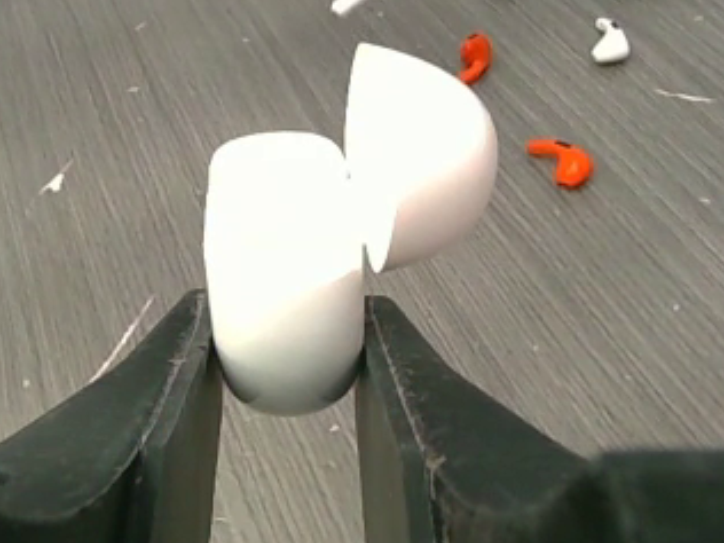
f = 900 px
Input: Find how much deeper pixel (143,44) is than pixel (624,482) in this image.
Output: 17.6 inches more distance.
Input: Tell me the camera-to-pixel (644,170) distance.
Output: The depth is 14.8 inches.
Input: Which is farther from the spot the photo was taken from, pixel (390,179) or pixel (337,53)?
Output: The farther one is pixel (337,53).
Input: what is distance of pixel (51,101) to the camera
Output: It's 18.3 inches away.
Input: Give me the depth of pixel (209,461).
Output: Close to 4.9 inches.
